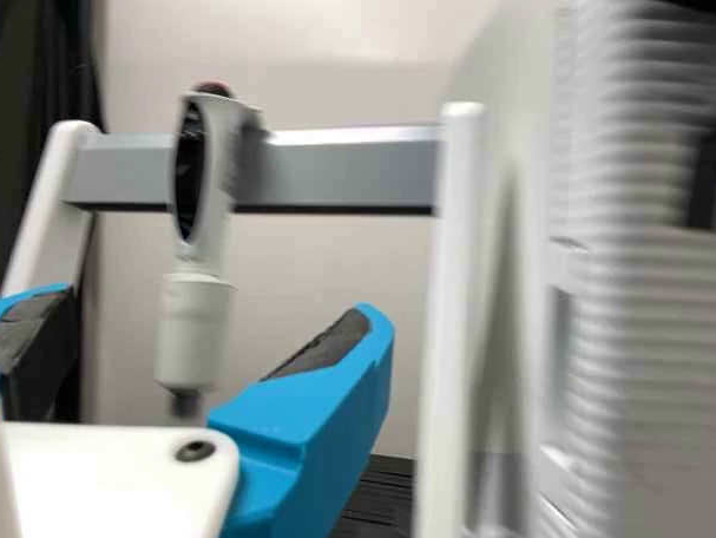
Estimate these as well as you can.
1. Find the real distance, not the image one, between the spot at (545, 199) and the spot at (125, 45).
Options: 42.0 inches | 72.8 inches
42.0 inches
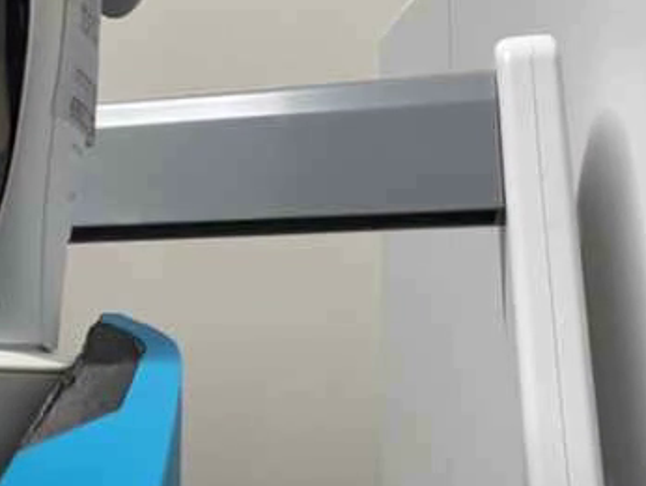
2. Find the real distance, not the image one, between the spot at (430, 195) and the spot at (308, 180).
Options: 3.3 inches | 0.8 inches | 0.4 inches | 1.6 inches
1.6 inches
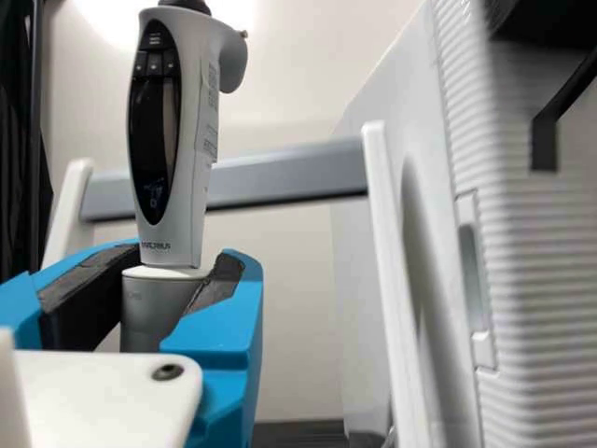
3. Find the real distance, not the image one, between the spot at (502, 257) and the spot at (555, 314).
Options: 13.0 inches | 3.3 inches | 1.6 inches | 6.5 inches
1.6 inches
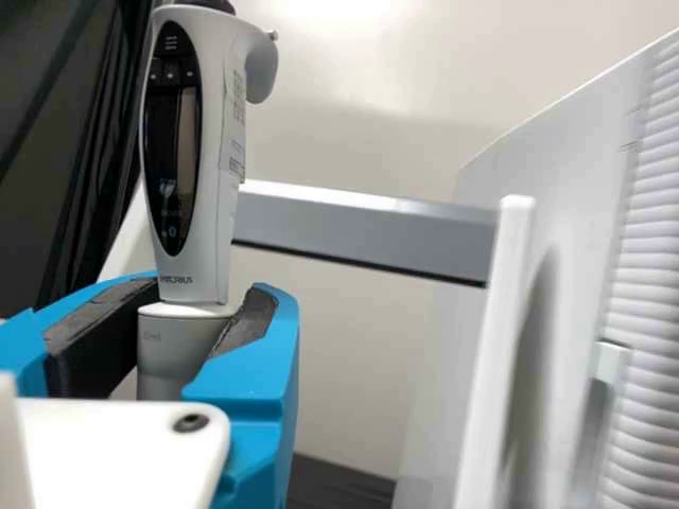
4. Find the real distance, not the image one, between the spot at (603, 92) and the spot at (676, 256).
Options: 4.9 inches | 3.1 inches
4.9 inches
